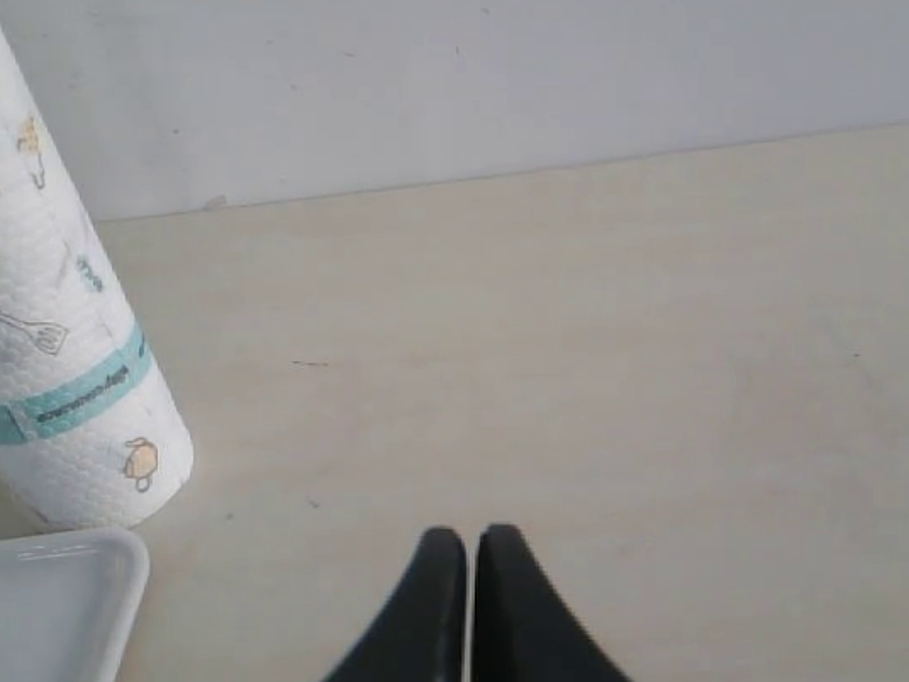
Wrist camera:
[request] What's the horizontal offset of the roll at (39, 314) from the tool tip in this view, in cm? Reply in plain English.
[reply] The left/right gap between the gripper fingers and the roll at (39, 314) measures 16.9 centimeters left.
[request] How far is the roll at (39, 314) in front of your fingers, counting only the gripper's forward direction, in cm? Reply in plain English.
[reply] The fingertips would draw even with the roll at (39, 314) after a forward move of 21.7 centimeters.
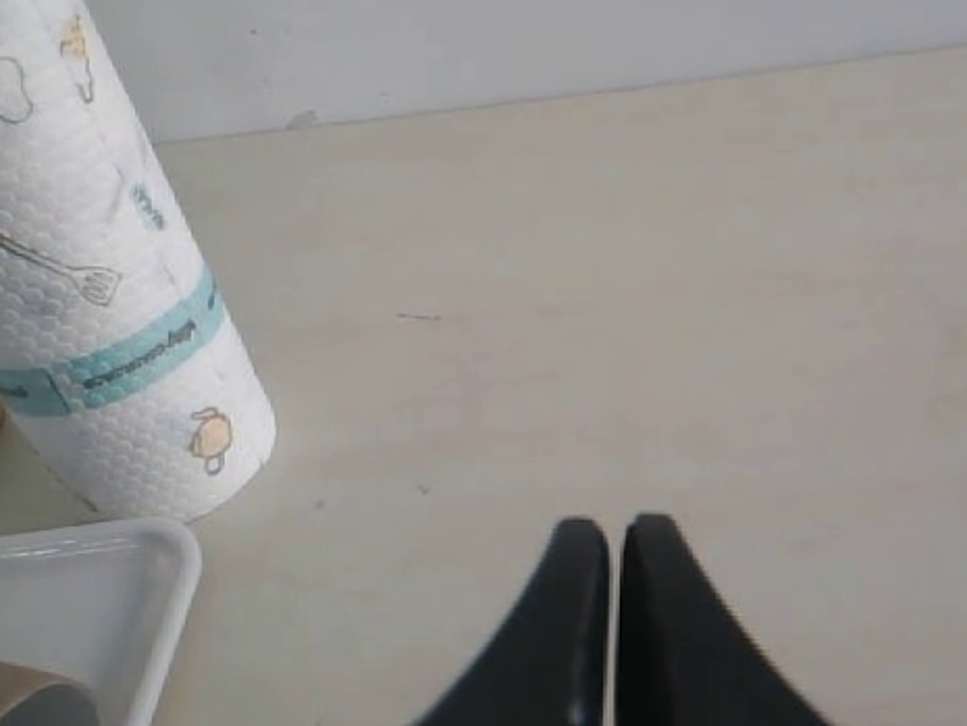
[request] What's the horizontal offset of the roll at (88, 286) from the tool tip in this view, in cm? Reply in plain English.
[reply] The left/right gap between the gripper fingers and the roll at (88, 286) measures 17.0 centimeters left.
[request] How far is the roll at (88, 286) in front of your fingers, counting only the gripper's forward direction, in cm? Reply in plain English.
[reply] The fingertips would draw even with the roll at (88, 286) after a forward move of 21.8 centimeters.
